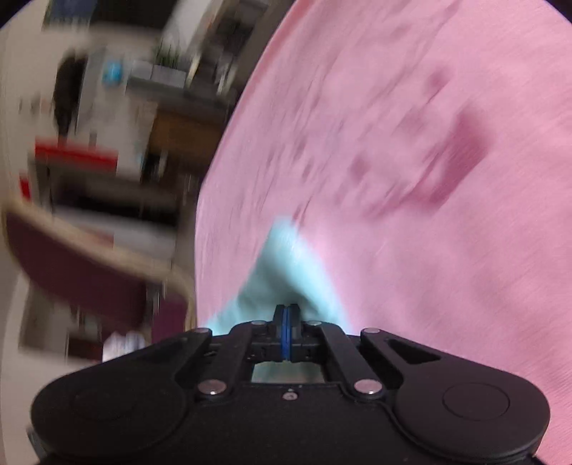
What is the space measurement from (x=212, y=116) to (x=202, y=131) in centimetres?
16.2

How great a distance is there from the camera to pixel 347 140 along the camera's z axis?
0.202 metres

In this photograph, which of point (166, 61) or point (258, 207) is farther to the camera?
point (166, 61)

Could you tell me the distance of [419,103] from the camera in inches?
5.78

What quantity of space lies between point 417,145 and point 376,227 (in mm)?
59

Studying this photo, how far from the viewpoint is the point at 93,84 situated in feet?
4.735

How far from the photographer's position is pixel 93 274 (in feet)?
1.451

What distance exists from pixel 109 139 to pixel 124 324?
7.629ft

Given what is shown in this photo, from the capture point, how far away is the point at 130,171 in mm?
2302

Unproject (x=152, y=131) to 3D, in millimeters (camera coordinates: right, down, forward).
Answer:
(-1115, -929, 1781)

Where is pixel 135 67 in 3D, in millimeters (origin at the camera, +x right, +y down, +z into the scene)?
(-1310, -1506, 1561)

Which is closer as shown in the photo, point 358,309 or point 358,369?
point 358,369

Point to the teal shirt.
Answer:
[286,264]

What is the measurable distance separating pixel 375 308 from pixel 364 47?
0.259 m

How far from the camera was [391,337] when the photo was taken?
8.1 cm

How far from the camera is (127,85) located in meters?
1.560

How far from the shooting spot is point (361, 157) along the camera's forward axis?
0.183m
